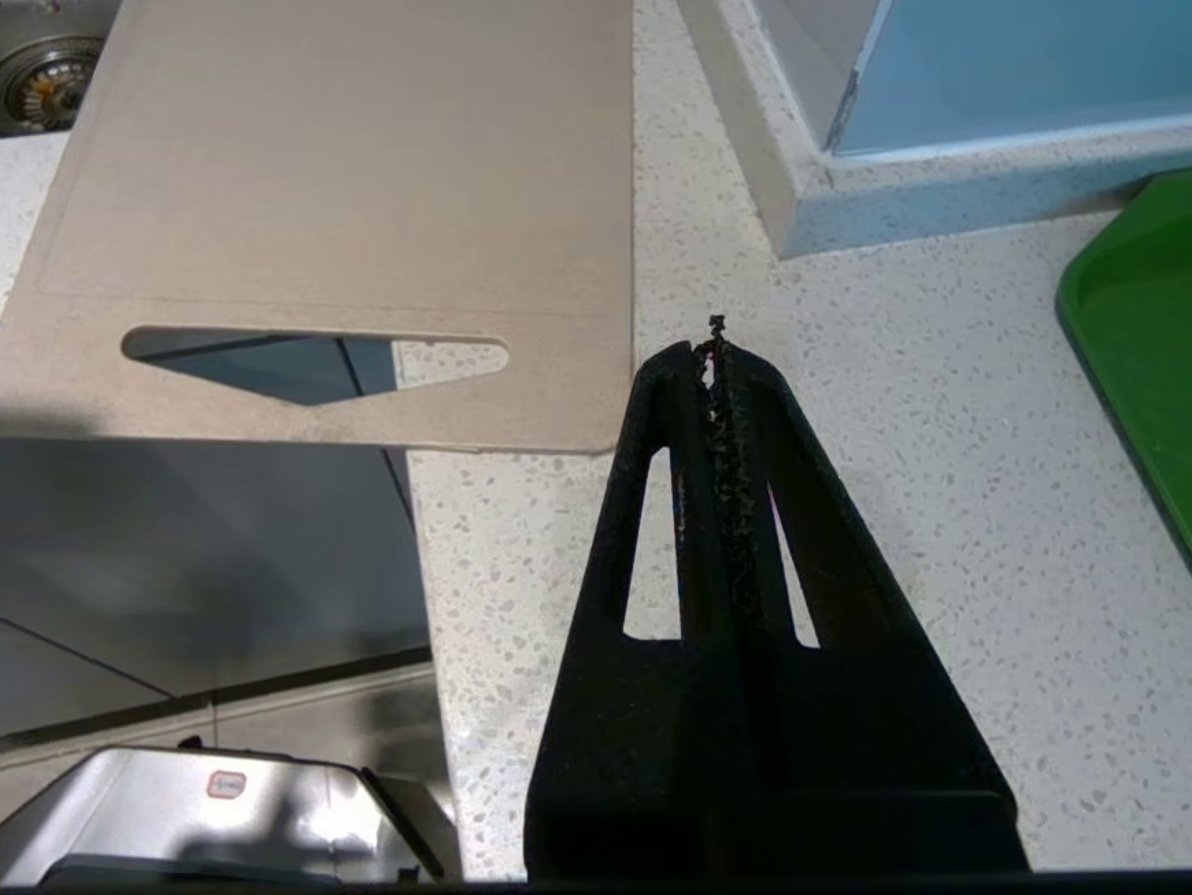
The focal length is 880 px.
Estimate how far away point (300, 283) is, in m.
0.375
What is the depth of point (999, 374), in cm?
40.1
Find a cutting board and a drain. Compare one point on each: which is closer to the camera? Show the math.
Cutting board: pixel (348, 163), depth ≈ 40.5 cm
Drain: pixel (37, 81), depth ≈ 68.5 cm
Comparison: 40.5 < 68.5
Closer to the camera: cutting board
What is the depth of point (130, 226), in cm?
37.9
